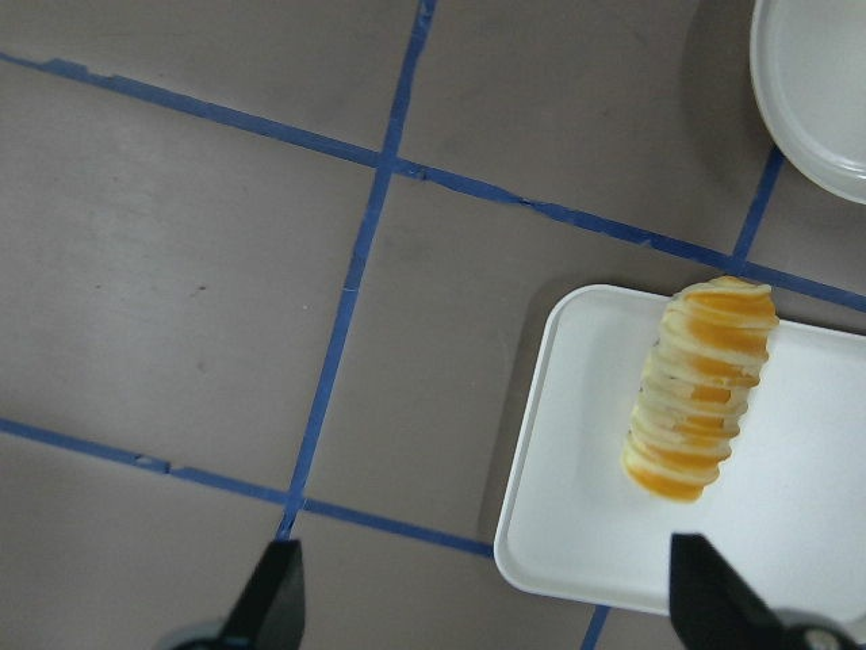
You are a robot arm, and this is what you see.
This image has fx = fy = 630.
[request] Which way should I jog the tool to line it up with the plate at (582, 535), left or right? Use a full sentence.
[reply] Compared with the jaws, the plate at (582, 535) is off to the right.
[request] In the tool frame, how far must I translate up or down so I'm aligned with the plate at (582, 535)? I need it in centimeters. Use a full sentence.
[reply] In the gripper's frame, the vertical correction needed to align with the plate at (582, 535) is 12.4 cm down.
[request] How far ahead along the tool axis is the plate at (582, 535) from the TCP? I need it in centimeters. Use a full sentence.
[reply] The forward offset of the plate at (582, 535) from the gripper's fingertips along the gripper's pointing direction is 27.7 cm.
